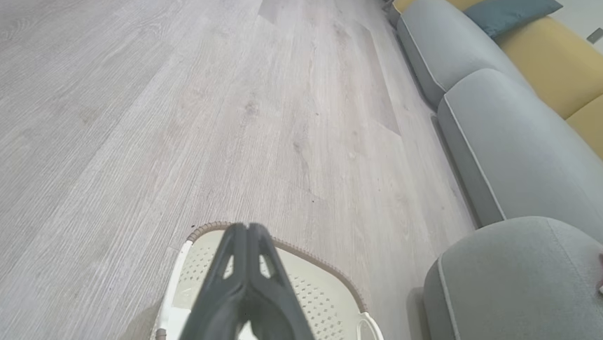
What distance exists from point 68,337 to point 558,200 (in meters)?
1.30

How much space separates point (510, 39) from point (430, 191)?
1.89 metres

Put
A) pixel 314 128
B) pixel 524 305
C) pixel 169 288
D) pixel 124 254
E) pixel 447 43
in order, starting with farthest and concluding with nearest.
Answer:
pixel 447 43 > pixel 314 128 > pixel 524 305 > pixel 124 254 > pixel 169 288

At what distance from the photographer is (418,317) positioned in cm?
82.9

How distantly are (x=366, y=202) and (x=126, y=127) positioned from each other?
0.68 metres

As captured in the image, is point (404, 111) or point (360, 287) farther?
point (404, 111)

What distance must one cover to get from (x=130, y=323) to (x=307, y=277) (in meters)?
0.28

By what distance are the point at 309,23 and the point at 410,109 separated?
27.30 inches

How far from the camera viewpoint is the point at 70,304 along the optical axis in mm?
426

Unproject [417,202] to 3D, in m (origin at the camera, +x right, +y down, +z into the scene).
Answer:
(0.387, 0.113, 1.218)

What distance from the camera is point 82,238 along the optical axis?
0.49 m

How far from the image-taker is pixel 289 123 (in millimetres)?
1077

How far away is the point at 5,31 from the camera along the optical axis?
66.8 cm

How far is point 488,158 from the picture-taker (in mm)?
1433

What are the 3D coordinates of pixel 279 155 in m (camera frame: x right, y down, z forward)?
(-0.063, -0.039, 0.939)

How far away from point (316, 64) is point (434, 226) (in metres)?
0.83

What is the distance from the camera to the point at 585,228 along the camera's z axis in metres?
1.01

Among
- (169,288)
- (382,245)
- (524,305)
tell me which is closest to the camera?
(169,288)

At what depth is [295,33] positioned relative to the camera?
5.444 feet

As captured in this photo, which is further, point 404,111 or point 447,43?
point 447,43

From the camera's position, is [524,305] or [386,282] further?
[386,282]

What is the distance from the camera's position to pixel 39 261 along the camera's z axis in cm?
43.7

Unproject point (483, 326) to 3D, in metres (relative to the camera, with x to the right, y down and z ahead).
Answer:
(0.327, 0.283, 0.638)
